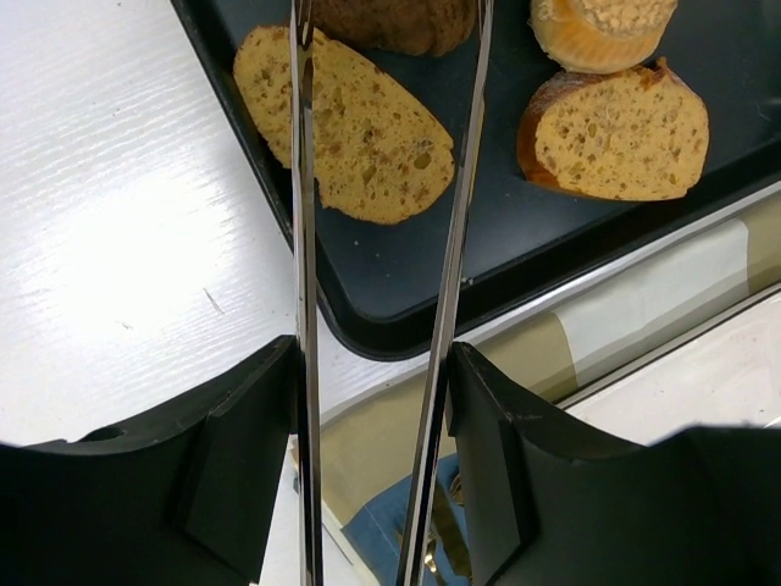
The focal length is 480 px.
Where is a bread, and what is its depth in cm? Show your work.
Pixel: (622, 134)
Edges: (612, 75), (612, 199)
Size in pixels = 199 - 75 = 124 px
Real size: about 6.4 cm
Depth = focal length * real size / size in pixels = 480 * 6.4 / 124 = 24.8 cm
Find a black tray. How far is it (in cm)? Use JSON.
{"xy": [535, 238], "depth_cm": 28.5}
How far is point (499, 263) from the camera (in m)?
0.28
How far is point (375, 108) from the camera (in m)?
0.21
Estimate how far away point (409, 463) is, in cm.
30.1
